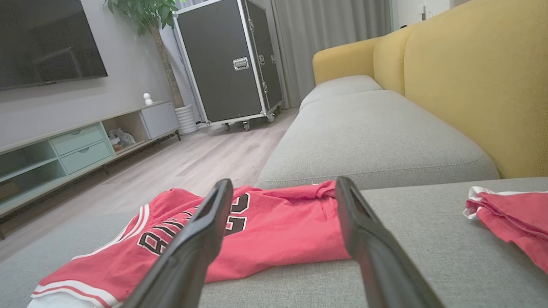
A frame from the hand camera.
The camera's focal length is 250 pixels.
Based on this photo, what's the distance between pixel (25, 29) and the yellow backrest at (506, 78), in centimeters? Around 284 centimeters.
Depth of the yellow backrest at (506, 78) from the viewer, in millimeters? About 501 millimeters from the camera.
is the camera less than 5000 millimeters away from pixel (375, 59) Yes.
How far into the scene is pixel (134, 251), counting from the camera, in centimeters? That's 33 centimeters.
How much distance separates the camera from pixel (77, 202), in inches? About 71 inches.
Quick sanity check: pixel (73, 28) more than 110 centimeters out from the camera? Yes.
